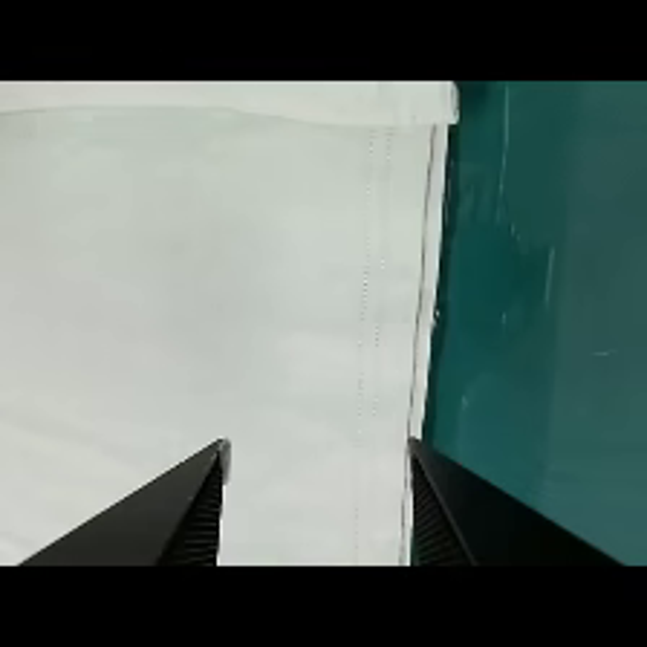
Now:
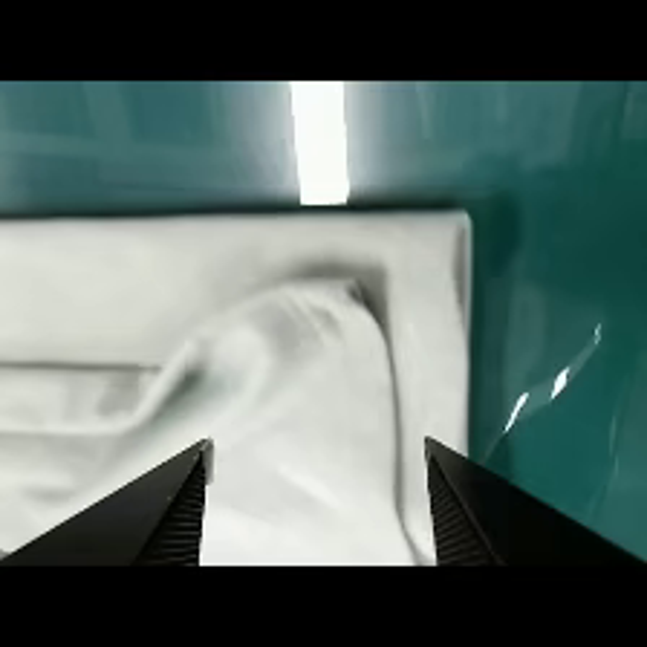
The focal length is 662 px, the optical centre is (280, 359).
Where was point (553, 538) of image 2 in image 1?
on the gripper
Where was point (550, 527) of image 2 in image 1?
on the gripper
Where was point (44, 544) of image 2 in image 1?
on the gripper
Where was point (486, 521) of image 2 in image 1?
on the gripper
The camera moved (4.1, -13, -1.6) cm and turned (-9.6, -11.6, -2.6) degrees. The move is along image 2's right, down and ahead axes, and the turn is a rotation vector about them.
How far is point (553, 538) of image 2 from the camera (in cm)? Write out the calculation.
Match in image 1: it moves with the camera, so can't triangulate
Depth ≈ 11.1 cm
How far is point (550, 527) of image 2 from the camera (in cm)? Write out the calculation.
Match in image 1: it moves with the camera, so can't triangulate
Depth ≈ 11.5 cm
